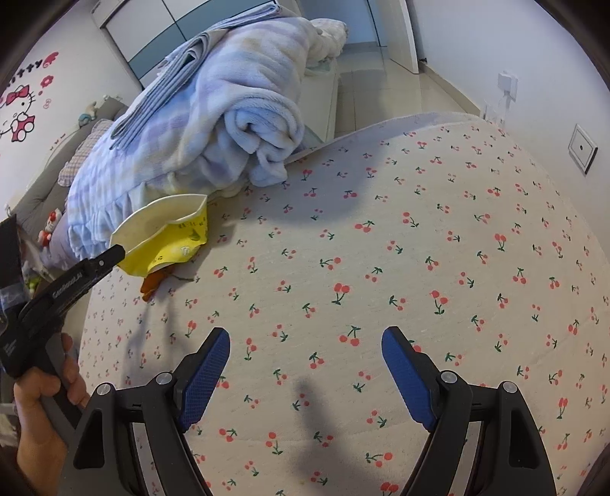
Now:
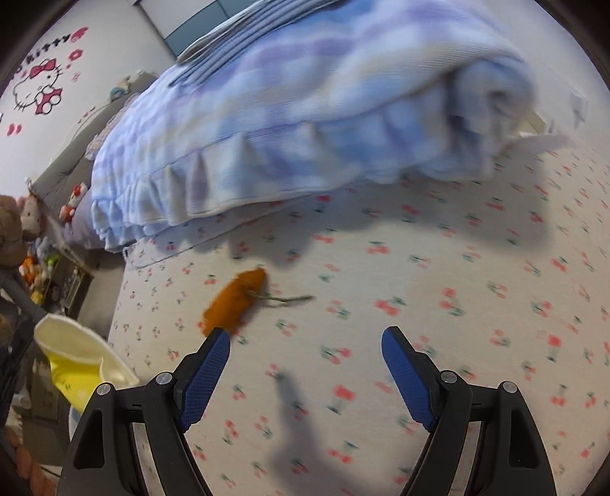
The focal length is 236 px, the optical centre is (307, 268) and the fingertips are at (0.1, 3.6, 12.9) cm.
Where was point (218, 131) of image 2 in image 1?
[134, 181]
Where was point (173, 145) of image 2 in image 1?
[115, 188]
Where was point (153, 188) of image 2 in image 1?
[107, 215]
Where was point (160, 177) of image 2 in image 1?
[110, 209]
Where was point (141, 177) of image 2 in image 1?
[100, 208]
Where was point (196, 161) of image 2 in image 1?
[126, 199]
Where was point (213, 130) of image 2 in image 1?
[132, 180]
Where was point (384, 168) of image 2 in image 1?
[221, 187]
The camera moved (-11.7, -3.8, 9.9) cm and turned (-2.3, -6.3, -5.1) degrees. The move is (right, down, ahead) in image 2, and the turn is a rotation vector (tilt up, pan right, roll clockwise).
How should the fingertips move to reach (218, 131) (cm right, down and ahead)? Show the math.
Same point in image 1: (134, 181)
Lens distortion: too large to triangulate
Depth ≈ 14.1 cm
Right of the camera ≈ -6.4 cm
Down from the camera ≈ -9.9 cm
Offset = (right, down, depth) − fingertips = (-6.4, -9.9, 14.1) − (0.1, 3.6, 12.9) = (-6.5, -13.5, 1.2) cm
Between the fingers? no
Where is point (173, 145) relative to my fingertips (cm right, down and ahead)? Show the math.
Same point in image 1: (115, 188)
Lens distortion: too large to triangulate
Depth ≈ 16.4 cm
Right of the camera ≈ -11.9 cm
Down from the camera ≈ -11.0 cm
Offset = (right, down, depth) − fingertips = (-11.9, -11.0, 16.4) − (0.1, 3.6, 12.9) = (-12.0, -14.6, 3.5) cm
Between the fingers? no
